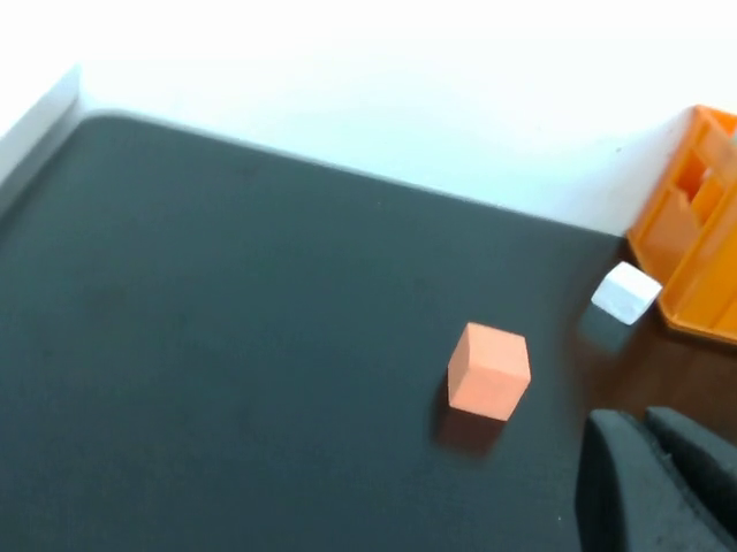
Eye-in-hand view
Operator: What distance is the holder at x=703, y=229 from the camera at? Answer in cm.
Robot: The holder at x=703, y=229 sits about 52.2 cm away.
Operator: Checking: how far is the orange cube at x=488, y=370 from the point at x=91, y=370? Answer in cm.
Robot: 21.2 cm
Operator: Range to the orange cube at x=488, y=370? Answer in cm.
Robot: I'd estimate 38.9 cm.
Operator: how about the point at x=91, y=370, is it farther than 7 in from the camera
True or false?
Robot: true
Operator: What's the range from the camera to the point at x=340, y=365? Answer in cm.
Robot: Around 41.3 cm.
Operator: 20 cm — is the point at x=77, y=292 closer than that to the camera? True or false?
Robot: false
